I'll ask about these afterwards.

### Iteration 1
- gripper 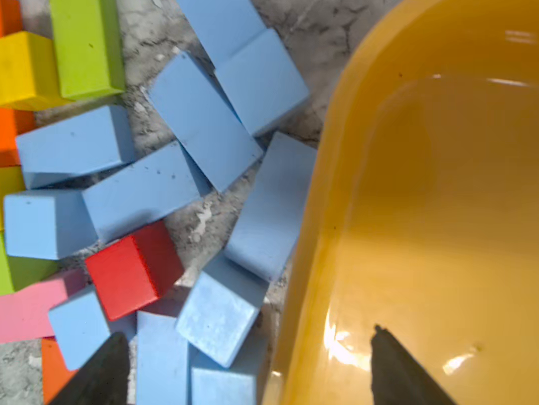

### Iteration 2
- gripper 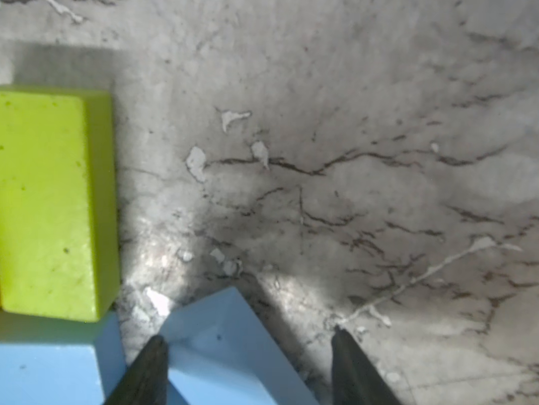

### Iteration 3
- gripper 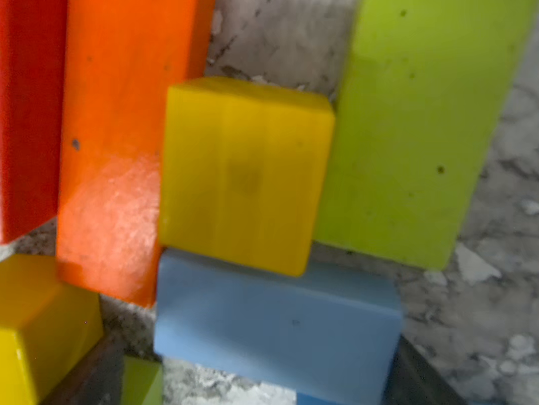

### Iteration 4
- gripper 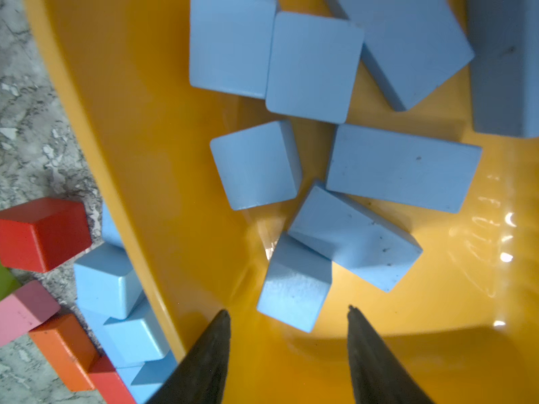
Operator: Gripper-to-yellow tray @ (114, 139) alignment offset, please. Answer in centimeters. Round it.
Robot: left 5 centimetres, then up 7 centimetres
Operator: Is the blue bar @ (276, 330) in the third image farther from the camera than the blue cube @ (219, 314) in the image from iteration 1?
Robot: nope
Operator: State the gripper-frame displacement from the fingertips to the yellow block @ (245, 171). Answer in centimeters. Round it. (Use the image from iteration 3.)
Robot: left 0 centimetres, then up 6 centimetres, then back 1 centimetre
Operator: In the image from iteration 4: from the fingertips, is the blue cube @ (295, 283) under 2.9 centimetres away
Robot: yep
